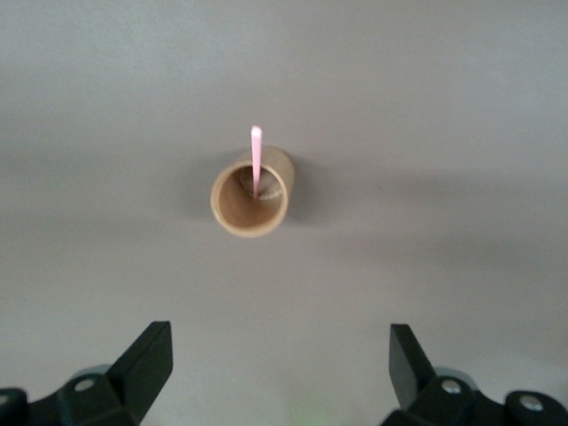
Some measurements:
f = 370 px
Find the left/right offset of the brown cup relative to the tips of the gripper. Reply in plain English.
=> That's 5.8 cm to the left.
